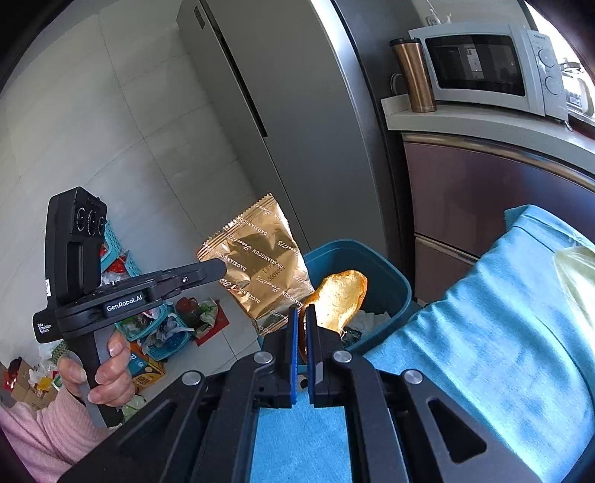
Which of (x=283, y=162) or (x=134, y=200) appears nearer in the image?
(x=283, y=162)

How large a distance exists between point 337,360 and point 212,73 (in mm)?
1212

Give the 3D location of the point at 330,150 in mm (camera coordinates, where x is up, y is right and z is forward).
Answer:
(305, 88, 600)

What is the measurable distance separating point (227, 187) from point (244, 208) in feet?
0.562

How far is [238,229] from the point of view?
195 mm

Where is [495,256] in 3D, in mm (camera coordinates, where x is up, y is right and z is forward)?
(1, 202, 170)

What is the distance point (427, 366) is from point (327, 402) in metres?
0.113

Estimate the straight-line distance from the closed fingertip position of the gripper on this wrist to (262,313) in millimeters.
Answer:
83

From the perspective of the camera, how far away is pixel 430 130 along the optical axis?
1.308 feet

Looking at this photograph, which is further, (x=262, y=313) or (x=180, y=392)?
(x=262, y=313)

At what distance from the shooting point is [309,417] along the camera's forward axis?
5.46 inches

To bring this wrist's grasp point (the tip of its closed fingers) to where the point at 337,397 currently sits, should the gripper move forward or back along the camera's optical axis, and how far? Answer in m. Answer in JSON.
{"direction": "back", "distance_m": 0.064}

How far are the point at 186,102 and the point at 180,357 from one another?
149.2 cm

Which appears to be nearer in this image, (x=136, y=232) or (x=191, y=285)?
(x=191, y=285)

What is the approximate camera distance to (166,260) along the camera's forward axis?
3.907 ft

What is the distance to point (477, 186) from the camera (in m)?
0.385

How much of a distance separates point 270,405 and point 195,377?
0.028 m

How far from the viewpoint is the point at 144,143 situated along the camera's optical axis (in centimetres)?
89.4

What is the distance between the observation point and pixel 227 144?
3.771ft

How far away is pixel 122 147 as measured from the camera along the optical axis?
829 millimetres

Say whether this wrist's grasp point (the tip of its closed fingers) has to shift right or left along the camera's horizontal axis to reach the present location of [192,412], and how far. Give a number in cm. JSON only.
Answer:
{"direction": "left", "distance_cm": 3.3}

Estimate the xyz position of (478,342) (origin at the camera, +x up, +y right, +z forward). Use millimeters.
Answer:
(-66, 139, 128)

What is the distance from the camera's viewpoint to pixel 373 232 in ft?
2.255

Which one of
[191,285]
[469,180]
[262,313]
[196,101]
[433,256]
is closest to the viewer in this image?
[191,285]

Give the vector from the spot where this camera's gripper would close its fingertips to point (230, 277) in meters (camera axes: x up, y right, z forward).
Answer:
(0.018, -0.063, 0.069)

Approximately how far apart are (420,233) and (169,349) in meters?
1.405

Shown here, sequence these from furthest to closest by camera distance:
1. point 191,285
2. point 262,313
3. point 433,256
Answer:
point 433,256 > point 262,313 > point 191,285
